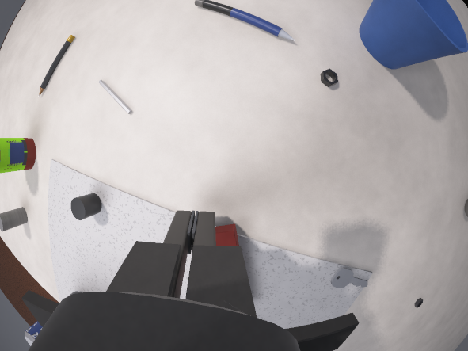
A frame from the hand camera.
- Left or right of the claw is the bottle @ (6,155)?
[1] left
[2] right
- [1] left
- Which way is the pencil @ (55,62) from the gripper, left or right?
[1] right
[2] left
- [2] left
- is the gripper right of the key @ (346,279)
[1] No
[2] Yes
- [1] No
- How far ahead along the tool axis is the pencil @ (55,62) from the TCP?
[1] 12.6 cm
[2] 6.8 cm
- [2] 6.8 cm
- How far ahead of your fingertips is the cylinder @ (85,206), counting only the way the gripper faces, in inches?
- 0.4 in
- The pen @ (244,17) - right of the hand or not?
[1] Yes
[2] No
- [1] Yes
